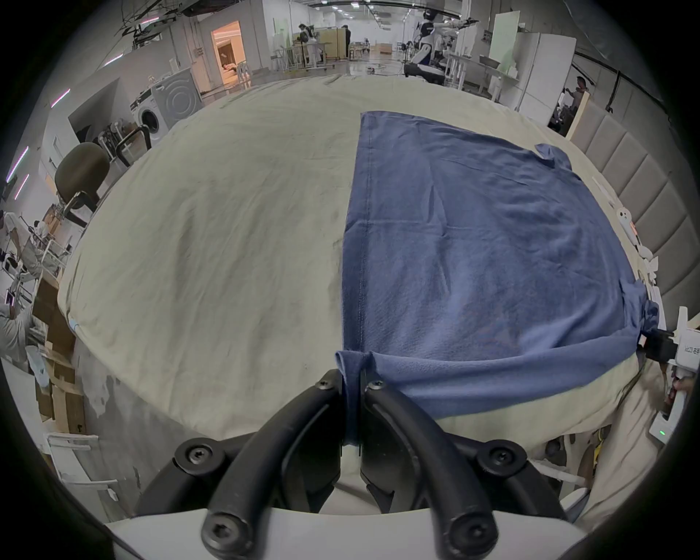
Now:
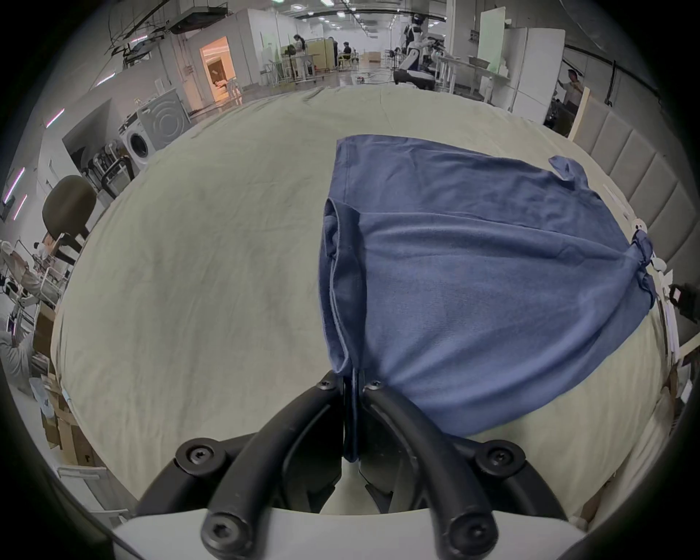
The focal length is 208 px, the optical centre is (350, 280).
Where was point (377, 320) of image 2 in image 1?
[394, 203]
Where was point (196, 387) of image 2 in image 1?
[253, 246]
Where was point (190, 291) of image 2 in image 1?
[251, 192]
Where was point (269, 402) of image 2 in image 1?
[319, 245]
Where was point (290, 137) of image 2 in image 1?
[320, 109]
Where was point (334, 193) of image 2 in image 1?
[361, 142]
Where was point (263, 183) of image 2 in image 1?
[305, 135]
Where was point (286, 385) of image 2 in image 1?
[333, 234]
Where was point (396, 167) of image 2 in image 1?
[405, 132]
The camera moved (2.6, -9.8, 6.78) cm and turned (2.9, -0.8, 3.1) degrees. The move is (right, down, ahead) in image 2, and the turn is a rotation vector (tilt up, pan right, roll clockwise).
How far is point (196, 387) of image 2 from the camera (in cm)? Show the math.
Same point in image 1: (253, 246)
Lens distortion: too large to triangulate
Depth by eye ≈ 11.4 cm
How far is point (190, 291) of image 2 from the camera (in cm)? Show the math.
Same point in image 1: (251, 192)
Lens distortion: too large to triangulate
Depth by eye ≈ 15.4 cm
